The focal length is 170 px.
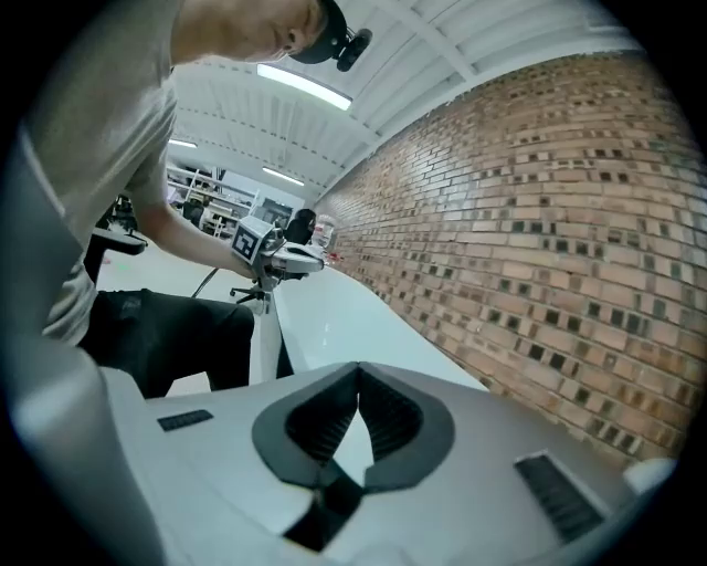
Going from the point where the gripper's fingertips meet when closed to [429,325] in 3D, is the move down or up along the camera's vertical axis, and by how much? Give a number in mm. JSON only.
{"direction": "down", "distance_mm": 167}

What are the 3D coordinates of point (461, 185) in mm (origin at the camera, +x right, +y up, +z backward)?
(597, 544, -767)

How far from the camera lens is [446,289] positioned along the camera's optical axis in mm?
735

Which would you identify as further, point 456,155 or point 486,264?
point 456,155

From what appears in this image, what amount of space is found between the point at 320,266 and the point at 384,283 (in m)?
0.860

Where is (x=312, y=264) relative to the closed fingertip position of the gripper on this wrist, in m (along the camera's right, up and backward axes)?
(-0.088, 0.089, -0.245)

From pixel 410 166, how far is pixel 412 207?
500 mm

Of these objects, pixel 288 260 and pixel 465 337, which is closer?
pixel 288 260

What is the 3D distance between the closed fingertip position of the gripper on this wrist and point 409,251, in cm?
102.4

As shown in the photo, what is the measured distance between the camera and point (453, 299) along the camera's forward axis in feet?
2.271

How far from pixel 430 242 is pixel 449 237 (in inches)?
4.90

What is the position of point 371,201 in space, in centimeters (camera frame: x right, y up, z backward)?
(17.9, 88.7, -173.6)

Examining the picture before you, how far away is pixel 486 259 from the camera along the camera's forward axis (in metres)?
0.591

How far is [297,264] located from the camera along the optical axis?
0.342m

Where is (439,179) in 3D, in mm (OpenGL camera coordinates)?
(550, 670, -925)

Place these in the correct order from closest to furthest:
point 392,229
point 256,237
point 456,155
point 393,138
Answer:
point 256,237 < point 456,155 < point 392,229 < point 393,138

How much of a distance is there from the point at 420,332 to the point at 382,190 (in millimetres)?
1432

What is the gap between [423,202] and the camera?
101.2 centimetres

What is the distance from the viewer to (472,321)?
58.8 cm

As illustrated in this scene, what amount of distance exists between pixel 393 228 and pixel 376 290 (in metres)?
0.504

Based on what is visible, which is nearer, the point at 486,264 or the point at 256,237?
the point at 256,237

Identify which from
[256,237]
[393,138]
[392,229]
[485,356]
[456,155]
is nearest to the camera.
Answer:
[256,237]

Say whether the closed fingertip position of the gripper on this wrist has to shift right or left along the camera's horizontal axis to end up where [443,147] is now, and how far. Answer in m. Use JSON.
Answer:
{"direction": "right", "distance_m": 0.645}

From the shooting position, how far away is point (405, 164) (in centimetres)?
131.2

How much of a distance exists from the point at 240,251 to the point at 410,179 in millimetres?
1374

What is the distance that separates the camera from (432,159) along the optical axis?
39.84 inches

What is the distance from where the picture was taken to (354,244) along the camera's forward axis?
1.844 meters
